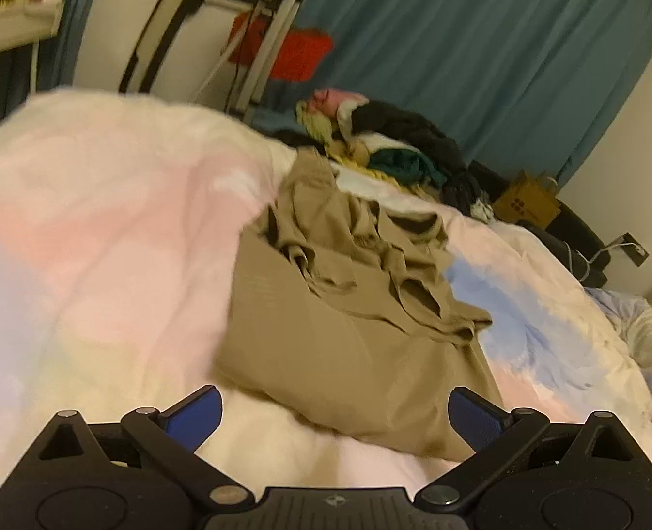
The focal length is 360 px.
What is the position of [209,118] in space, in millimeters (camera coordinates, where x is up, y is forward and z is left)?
(248, 547, 195)

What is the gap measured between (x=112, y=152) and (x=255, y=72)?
2.452ft

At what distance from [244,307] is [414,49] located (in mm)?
1593

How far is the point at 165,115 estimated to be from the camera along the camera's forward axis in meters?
0.494

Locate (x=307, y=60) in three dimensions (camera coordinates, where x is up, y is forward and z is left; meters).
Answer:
(0.710, 1.099, 0.068)

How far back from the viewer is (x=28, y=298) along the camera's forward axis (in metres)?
0.200

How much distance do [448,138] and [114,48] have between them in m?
1.589

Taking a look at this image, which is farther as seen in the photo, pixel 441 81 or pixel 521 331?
pixel 441 81

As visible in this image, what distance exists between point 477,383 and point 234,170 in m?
0.378

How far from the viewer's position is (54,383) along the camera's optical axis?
0.171 metres

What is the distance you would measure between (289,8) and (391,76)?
75.2 centimetres

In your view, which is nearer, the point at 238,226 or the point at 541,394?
the point at 238,226

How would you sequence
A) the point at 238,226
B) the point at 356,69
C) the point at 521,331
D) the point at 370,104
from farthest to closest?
the point at 356,69
the point at 370,104
the point at 521,331
the point at 238,226

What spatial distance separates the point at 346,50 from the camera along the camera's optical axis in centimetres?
138.9

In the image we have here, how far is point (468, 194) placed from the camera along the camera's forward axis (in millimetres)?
1326

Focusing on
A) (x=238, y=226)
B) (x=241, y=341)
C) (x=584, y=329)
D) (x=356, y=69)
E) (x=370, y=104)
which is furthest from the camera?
(x=356, y=69)

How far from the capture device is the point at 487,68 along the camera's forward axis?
4.688ft

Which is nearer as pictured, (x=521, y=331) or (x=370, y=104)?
(x=521, y=331)

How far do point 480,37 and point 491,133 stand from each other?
0.514 metres

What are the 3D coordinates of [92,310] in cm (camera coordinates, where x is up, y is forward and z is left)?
(-3.0, 22.7, 17.5)

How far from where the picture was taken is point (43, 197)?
0.896 ft

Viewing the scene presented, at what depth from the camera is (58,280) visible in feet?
0.748

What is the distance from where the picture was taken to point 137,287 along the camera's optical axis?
0.265 m
